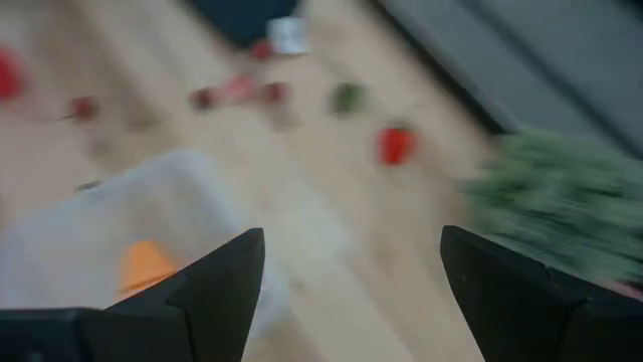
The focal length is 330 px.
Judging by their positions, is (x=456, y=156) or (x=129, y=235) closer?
(x=129, y=235)

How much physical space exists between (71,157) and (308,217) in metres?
0.257

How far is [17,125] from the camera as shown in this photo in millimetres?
344

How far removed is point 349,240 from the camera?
13.57 inches

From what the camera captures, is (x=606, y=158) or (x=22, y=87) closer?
(x=606, y=158)

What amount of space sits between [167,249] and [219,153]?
0.375 ft

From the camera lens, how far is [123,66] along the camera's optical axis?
0.388 metres

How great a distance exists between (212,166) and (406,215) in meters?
0.221

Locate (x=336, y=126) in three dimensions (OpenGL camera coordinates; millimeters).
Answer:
(16, 68, -396)

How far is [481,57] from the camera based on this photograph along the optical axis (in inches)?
19.03

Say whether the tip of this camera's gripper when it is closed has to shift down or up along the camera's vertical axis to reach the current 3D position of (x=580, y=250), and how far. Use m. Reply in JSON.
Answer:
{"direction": "down", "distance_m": 0.032}

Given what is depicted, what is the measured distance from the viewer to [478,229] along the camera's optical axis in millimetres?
295

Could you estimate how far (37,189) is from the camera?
32.2 cm

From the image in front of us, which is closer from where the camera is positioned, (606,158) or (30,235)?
(606,158)

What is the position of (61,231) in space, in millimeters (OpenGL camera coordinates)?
(-251, -47, -310)

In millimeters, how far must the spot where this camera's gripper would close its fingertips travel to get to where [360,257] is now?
240

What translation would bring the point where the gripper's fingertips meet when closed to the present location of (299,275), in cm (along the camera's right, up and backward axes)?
(-3.3, -7.4, -21.6)

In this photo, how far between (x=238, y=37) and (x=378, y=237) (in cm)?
29.7

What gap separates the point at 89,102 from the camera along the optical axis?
0.364 m

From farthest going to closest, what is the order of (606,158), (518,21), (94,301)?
(518,21)
(94,301)
(606,158)

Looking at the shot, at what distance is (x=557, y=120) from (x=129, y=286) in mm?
557

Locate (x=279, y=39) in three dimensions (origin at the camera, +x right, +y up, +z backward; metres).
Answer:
(-0.055, 0.184, -0.419)

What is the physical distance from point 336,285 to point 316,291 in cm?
2.0

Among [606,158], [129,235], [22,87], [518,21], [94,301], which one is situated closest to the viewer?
[606,158]

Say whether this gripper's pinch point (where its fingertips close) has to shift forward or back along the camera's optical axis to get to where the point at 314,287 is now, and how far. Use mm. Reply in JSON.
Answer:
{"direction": "forward", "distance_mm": 213}

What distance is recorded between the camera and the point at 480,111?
416mm

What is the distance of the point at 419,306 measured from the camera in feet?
1.080
